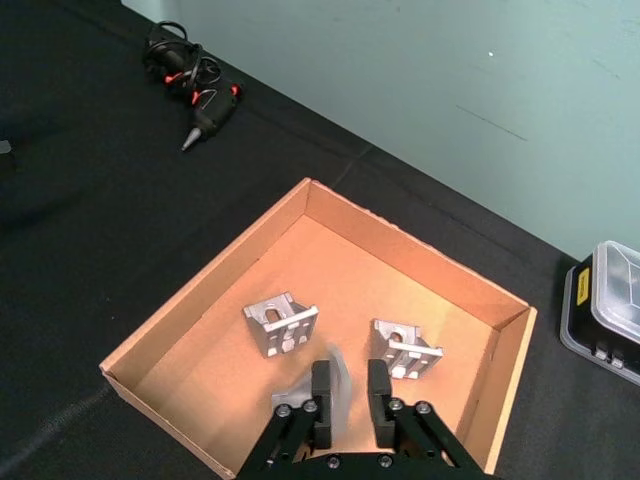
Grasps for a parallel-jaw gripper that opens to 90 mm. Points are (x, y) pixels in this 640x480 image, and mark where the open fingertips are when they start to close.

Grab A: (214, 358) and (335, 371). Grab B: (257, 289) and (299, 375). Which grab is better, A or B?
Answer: B

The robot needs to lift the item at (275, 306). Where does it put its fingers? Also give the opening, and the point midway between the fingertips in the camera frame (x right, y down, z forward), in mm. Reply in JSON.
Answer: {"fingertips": [[224, 350], [326, 307]], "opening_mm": 76, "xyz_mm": [-27, 58, 261]}

